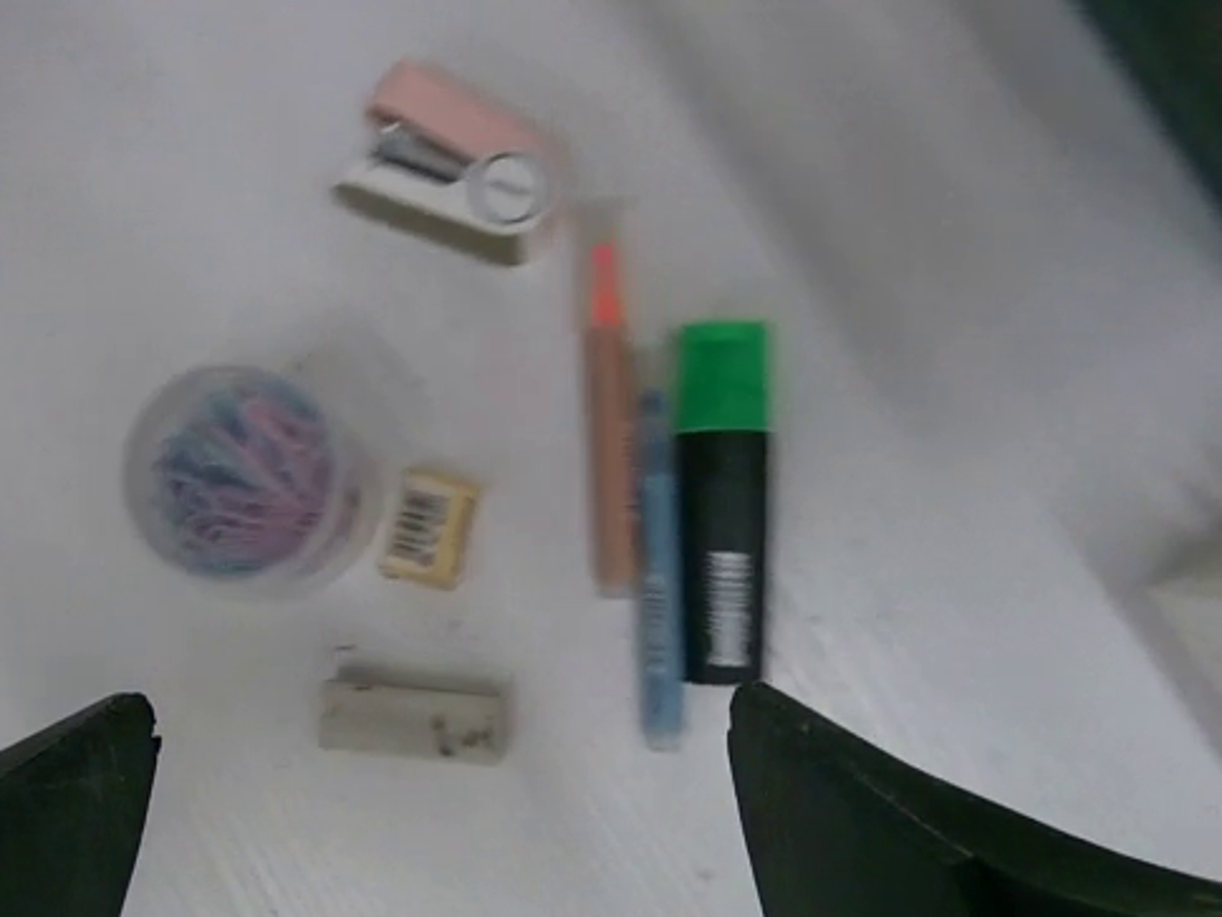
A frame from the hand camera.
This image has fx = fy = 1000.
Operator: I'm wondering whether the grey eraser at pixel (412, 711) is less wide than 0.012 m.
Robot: No.
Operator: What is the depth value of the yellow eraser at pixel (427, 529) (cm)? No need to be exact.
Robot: About 29 cm.
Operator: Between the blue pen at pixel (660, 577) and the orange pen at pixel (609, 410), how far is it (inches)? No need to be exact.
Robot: About 2 in.
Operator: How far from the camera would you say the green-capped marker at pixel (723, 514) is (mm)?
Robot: About 284 mm.
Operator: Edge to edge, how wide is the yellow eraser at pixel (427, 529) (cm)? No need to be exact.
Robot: About 2 cm.
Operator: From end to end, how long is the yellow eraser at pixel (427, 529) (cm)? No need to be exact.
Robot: About 3 cm.
